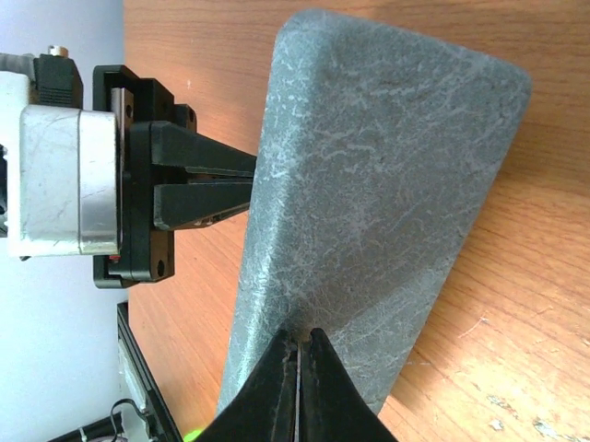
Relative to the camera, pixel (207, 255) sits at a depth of 32.0 cm.
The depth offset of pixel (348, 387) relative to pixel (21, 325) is -52.8 cm.
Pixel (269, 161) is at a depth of 7.5 cm.
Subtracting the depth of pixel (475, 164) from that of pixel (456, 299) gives 4.7 cm.
